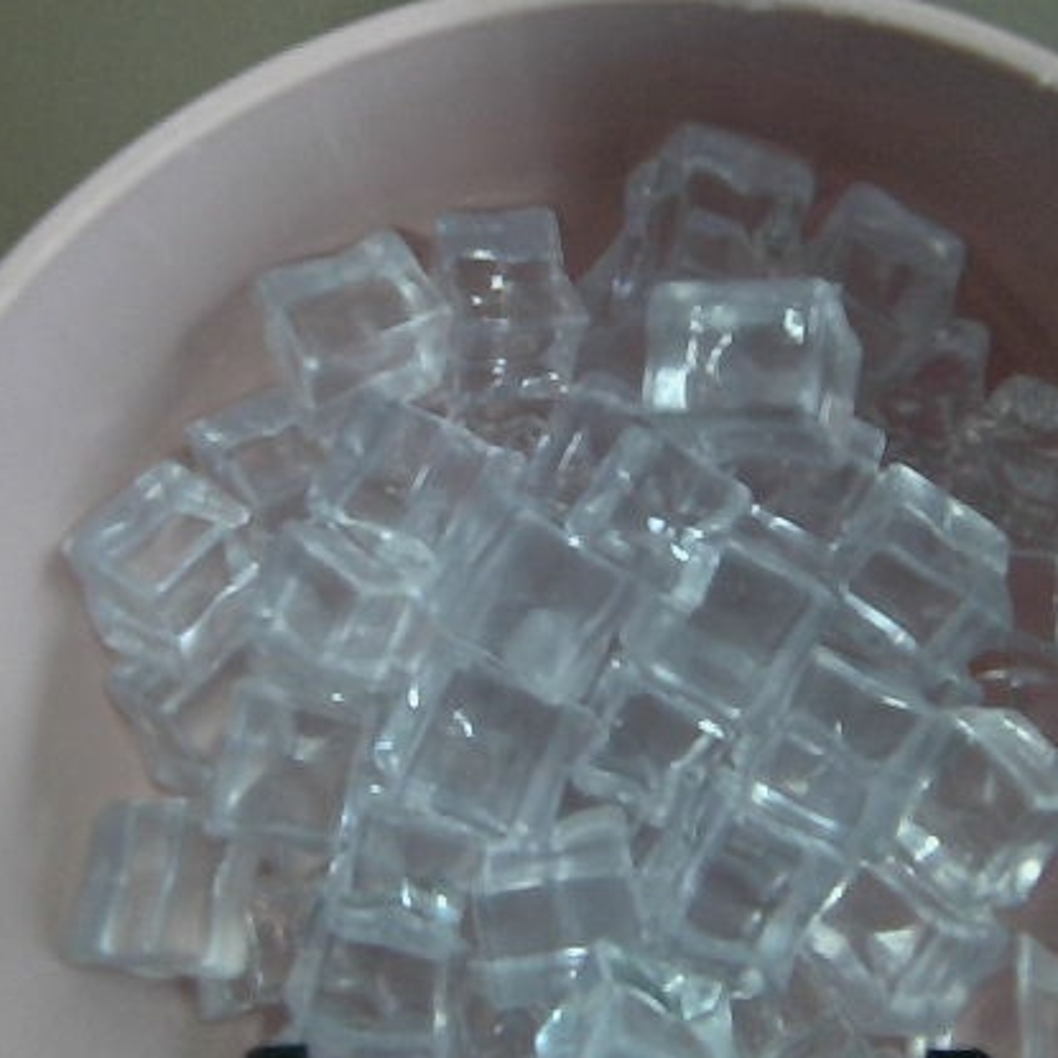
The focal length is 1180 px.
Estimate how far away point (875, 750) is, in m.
0.174
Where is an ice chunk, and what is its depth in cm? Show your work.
Location: (358, 319)
Opposite edges: (275, 357), (444, 298)
Apparent size = √((444 − 275)² + (357 − 298)²) = 179 px
Actual size ≈ 2.7 cm
Distance = focal length × actual size ÷ apparent size = 1180 × 2.7 ÷ 179 = 17.8 cm
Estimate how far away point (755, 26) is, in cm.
13.3
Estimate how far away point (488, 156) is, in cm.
16.6
